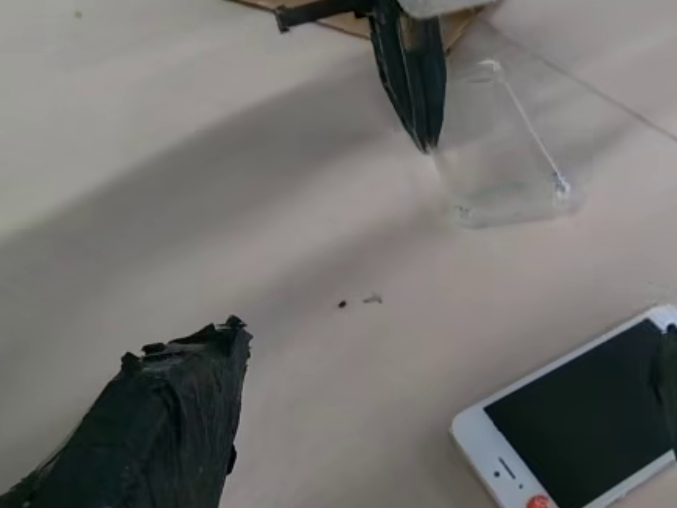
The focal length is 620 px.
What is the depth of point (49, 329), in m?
0.27
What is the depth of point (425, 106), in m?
0.30
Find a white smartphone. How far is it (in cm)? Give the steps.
Pixel: (561, 443)
Opposite edges: (560, 358), (639, 485)
Size in the image = √((639 − 560)² + (485 − 358)²) = 150 px
Real size ≈ 5.5 cm
Distance = focal length × real size ÷ size in the image = 620 × 5.5 ÷ 150 = 22.7 cm
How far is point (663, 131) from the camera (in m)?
0.34
